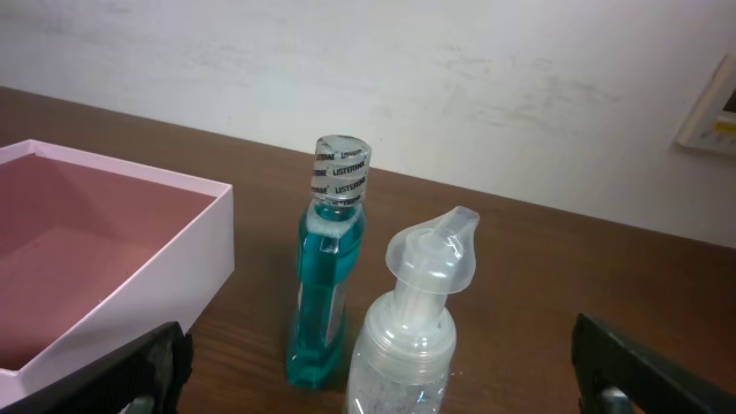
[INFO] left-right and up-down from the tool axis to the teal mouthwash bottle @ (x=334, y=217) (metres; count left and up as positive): 0.02, -0.02
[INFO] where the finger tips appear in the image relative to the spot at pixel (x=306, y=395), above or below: above
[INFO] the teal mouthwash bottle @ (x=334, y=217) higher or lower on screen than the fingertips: higher
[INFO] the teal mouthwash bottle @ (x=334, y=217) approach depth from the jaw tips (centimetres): 12
